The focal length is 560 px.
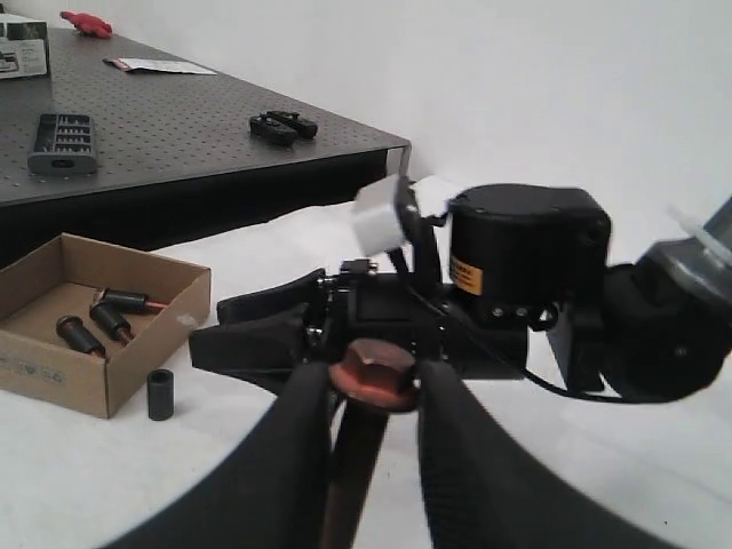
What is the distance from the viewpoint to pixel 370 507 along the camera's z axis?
362mm

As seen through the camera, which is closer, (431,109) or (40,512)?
(40,512)

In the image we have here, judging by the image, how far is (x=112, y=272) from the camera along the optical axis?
52.6cm

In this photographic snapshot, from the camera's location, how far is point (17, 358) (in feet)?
1.282

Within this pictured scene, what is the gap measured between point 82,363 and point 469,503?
1.214ft

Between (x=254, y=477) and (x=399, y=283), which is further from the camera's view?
(x=399, y=283)

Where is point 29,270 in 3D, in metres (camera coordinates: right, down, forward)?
(-0.292, 0.017, 0.494)

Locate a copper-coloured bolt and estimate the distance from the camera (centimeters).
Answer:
[372,368], 11.1 centimeters

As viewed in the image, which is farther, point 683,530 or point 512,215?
point 683,530

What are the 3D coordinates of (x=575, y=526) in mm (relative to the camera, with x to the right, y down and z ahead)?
(23, 31, 63)

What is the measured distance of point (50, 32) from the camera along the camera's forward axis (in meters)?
1.479

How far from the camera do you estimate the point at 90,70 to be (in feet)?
3.739

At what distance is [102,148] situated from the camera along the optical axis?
2.398 feet

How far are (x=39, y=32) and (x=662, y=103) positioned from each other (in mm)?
1037

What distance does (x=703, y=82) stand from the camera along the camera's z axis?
0.691 m

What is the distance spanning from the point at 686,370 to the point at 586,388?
4.7cm

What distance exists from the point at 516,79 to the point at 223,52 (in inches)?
29.07

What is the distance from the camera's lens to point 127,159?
706 millimetres
